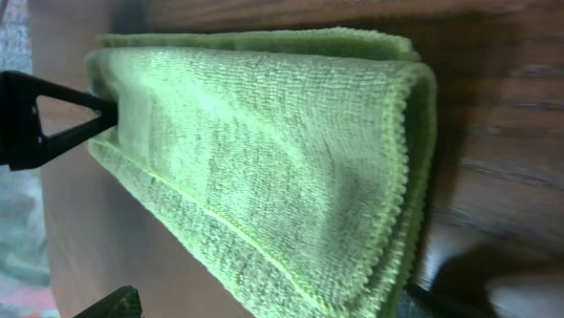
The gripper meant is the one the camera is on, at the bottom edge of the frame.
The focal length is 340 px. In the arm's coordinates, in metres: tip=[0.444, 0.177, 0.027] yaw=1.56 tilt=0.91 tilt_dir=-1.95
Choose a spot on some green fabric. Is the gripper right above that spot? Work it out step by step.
Green fabric: at (268, 145)
Spot straight below the gripper: (320, 289)
Error right in the picture: about -0.032 m
Error up in the picture: about 0.045 m
Picture right, in the arm's axes = (cos(yaw), sin(yaw)) = (cos(1.56), sin(1.56)) = (0.011, 1.000)
Picture up, in the arm's axes = (-sin(yaw), cos(yaw)) = (-1.000, 0.011)
Move = error right * picture right + error up * picture up = -0.032 * (0.011, 1.000) + 0.045 * (-1.000, 0.011) = (-0.045, -0.032) m
Target = tip + move = (0.444, 0.177) + (-0.045, -0.032) = (0.399, 0.145) m
Distance to move = sqrt((-0.045)^2 + (-0.032)^2) = 0.055 m
Lined up (within 0.02 m)? 0.055 >= 0.02, so no
